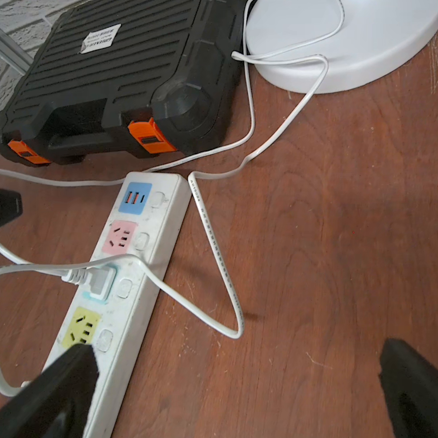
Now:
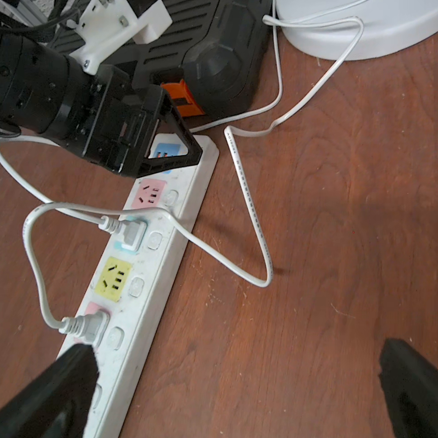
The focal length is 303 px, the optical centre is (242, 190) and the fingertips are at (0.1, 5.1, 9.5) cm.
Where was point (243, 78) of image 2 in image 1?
[214, 115]
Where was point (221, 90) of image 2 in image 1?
[191, 128]
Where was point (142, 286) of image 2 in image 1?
[111, 339]
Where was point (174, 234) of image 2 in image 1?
[144, 281]
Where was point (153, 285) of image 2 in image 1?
[123, 337]
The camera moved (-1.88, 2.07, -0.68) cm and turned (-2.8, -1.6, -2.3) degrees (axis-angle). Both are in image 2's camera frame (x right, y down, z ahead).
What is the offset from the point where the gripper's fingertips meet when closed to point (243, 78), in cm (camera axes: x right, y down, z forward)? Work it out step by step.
In image 1: (214, 115)
Lens distortion: small, but non-square pixels can throw off triangulation
Estimated depth ≈ 31.1 cm
Right of the camera ≈ 0.1 cm
Down from the camera ≈ -10.7 cm
Offset = (right, down, depth) - fingertips = (0.1, -10.7, 31.1) - (0.1, 5.1, 9.5) = (0.0, -15.8, 21.6) cm
Between the fingers? no
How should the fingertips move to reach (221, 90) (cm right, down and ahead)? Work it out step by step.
In image 1: (191, 128)
Lens distortion: small, but non-square pixels can throw off triangulation
Estimated depth ≈ 30.5 cm
Right of the camera ≈ -2.1 cm
Down from the camera ≈ -9.4 cm
Offset = (right, down, depth) - fingertips = (-2.1, -9.4, 30.5) - (0.1, 5.1, 9.5) = (-2.2, -14.5, 21.0) cm
Between the fingers? no
